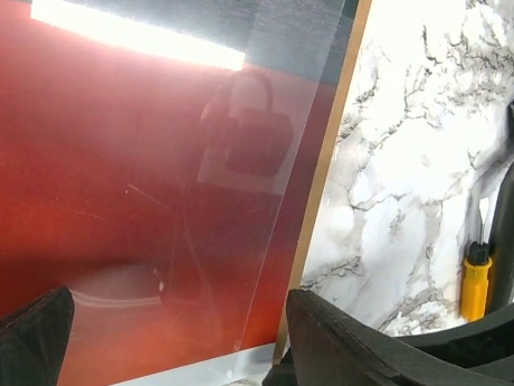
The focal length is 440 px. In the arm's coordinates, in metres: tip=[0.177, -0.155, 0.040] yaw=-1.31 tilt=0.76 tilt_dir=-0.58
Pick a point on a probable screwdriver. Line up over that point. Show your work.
Probable screwdriver: at (478, 262)
Where the gripper would land: (140, 271)
Gap right in the picture ~ 0.294 m
Gap up in the picture ~ -0.072 m (measured in the arm's xy plane; from this camera angle, the point appears above the landing spot)
Picture right, in the arm's axes = (cos(yaw), sin(yaw)) = (cos(-1.31), sin(-1.31)) = (0.258, -0.966)
Picture up, in the arm's axes = (-sin(yaw), cos(yaw)) = (0.966, 0.258)
Move = gap right * picture right + gap up * picture up = 0.294 * (0.258, -0.966) + (-0.072) * (0.966, 0.258) = (0.006, -0.303) m
Goal = tip + move = (0.177, -0.155) + (0.006, -0.303) = (0.183, -0.458) m
Length of the move = sqrt(0.006**2 + (-0.303)**2) = 0.303 m
Lined up before moving (within 0.02 m)? 0.303 >= 0.02, so no
